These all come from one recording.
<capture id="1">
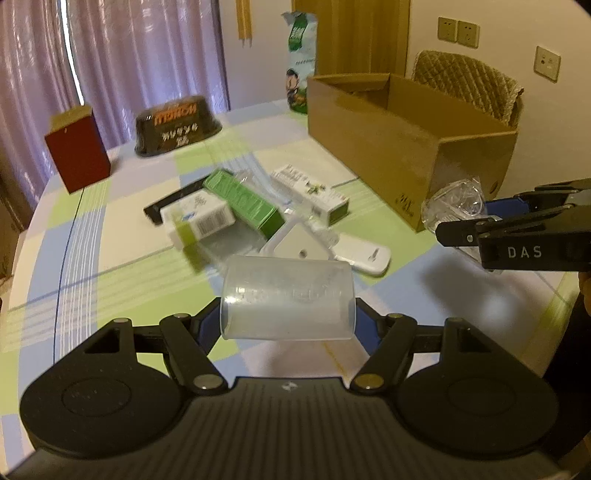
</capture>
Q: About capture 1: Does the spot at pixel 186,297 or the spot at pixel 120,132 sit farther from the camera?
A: The spot at pixel 120,132
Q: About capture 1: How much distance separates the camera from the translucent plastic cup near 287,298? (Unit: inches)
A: Around 5.4 inches
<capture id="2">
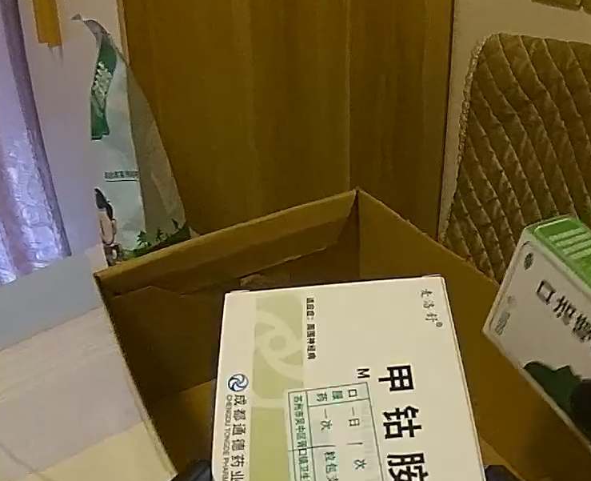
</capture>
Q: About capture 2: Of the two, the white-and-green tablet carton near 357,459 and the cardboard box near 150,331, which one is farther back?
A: The cardboard box
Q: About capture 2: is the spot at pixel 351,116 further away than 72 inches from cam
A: Nope
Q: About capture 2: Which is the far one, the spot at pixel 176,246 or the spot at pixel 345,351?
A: The spot at pixel 176,246
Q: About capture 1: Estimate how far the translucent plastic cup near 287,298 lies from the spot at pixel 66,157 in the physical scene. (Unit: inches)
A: Around 21.5 inches
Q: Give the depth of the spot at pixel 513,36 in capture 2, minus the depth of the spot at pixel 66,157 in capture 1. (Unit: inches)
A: 13.9 inches
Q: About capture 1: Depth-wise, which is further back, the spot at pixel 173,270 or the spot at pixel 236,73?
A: The spot at pixel 236,73
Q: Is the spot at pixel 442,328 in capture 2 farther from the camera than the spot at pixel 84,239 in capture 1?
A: Nope
